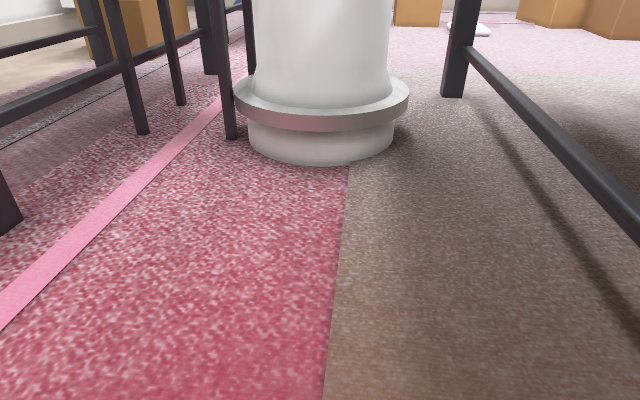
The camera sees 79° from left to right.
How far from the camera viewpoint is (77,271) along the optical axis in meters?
0.669

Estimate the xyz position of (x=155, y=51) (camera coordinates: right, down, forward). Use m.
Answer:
(-0.557, -0.503, 1.313)

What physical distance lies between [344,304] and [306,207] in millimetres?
295

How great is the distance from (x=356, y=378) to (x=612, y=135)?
1171 mm

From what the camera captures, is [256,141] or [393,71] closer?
[256,141]

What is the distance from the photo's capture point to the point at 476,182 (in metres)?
0.928

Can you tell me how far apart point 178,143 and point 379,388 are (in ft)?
2.926

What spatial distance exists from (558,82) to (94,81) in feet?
5.830

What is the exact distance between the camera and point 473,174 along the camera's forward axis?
96.2 centimetres

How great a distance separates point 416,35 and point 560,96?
1490 millimetres

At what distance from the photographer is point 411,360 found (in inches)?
20.30

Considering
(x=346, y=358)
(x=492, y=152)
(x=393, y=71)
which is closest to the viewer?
(x=346, y=358)

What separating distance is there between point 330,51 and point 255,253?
1.645 feet

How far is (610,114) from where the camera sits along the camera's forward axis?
1.344 m

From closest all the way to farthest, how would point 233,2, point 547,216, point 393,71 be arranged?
point 547,216 < point 393,71 < point 233,2

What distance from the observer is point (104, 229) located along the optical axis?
77.3cm

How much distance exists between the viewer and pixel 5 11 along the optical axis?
2328mm

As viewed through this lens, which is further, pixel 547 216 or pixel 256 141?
pixel 256 141

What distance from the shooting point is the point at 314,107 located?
0.947 m

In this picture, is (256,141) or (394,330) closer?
(394,330)

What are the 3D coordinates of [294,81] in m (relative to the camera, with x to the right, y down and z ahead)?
(-0.062, -0.289, 0.947)

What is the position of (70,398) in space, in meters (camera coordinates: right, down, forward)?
(-0.307, 0.244, 0.477)

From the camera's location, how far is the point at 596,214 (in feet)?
2.674
